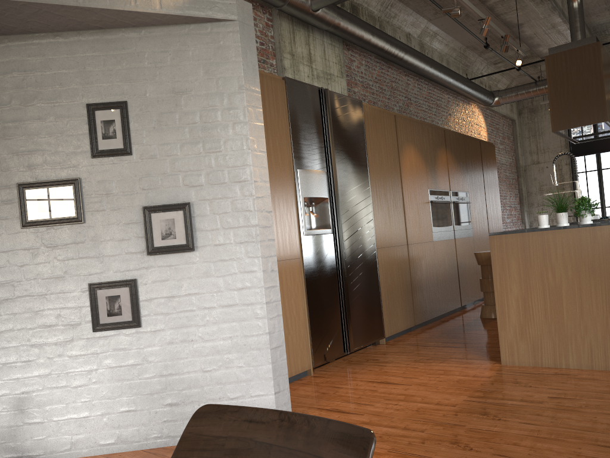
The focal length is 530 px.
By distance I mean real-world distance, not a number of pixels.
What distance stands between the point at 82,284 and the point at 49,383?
2.35 feet

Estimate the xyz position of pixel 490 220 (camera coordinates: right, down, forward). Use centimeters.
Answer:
(359, -49, 1023)

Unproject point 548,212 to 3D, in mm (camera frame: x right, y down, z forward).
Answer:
(7038, -984, 15271)

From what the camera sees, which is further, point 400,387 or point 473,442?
point 400,387

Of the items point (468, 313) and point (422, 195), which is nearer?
point (422, 195)

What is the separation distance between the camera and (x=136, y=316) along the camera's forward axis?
3.67 meters

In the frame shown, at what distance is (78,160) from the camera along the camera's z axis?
3674 mm

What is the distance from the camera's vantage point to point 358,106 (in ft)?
21.2

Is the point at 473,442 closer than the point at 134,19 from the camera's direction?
Yes

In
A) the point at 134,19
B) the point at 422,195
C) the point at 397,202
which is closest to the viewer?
the point at 134,19

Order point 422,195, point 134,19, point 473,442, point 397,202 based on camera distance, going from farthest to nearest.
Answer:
point 422,195
point 397,202
point 134,19
point 473,442

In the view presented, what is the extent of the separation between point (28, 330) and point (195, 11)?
97.6 inches

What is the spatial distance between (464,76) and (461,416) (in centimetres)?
1012

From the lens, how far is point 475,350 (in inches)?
226

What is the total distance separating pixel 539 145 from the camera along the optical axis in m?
15.3

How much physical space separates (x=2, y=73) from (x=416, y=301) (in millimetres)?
5553

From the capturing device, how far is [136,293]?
368 cm

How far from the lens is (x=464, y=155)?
934 centimetres

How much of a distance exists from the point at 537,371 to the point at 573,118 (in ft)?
12.7

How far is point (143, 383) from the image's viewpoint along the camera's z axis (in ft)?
12.1

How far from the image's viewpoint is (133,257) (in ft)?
12.1

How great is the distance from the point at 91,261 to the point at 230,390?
52.4 inches

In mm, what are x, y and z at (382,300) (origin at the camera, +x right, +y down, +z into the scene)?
(962, 676, 6587)
